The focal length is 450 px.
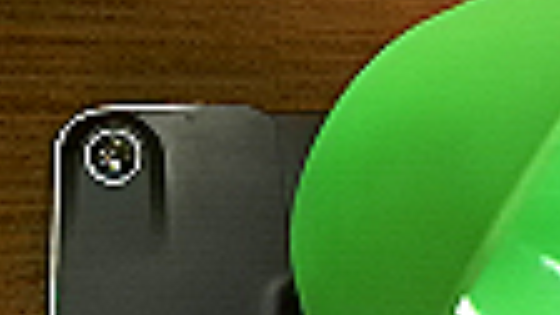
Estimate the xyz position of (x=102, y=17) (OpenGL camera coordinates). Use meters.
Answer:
(-0.243, 0.192, -0.602)

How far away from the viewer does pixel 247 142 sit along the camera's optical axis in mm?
495

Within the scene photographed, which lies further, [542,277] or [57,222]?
[57,222]

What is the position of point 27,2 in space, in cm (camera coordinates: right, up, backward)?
(-35.7, 22.0, -61.4)

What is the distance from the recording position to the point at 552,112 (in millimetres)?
82

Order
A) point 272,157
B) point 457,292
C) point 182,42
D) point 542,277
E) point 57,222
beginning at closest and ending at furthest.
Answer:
point 457,292
point 542,277
point 57,222
point 272,157
point 182,42

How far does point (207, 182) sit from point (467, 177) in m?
0.392

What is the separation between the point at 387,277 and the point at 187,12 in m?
0.630

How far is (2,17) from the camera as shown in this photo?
596 millimetres

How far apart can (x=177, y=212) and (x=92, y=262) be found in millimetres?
91

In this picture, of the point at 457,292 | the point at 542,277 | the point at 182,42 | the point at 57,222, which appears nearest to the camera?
the point at 457,292

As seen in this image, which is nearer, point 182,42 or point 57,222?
point 57,222

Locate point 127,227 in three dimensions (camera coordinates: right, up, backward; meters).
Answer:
(-0.146, -0.067, -0.424)

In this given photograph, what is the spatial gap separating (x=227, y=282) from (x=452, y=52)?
0.371 metres

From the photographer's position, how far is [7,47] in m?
0.557

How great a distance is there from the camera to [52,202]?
1.457ft

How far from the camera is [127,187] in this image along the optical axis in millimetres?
435

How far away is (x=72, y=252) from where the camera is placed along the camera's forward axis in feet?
1.325

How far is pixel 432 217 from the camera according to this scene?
3.57 inches

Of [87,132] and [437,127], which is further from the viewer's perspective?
[87,132]

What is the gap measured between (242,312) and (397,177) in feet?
1.200

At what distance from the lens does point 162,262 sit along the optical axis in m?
0.425

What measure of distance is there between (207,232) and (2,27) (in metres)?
0.417
